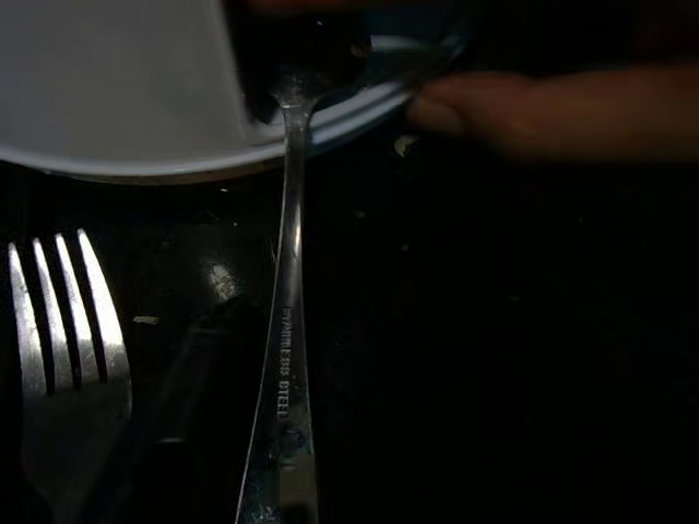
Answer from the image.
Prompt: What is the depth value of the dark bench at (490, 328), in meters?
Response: 0.112 m.

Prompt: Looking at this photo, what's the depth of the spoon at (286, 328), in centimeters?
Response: 8.9 cm.

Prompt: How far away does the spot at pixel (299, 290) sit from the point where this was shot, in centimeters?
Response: 9.6 cm.

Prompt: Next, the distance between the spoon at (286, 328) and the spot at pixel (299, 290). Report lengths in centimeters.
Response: 1.0 cm.

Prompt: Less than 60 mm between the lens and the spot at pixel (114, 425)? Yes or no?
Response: No.

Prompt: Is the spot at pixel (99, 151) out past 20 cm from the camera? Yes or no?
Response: No.

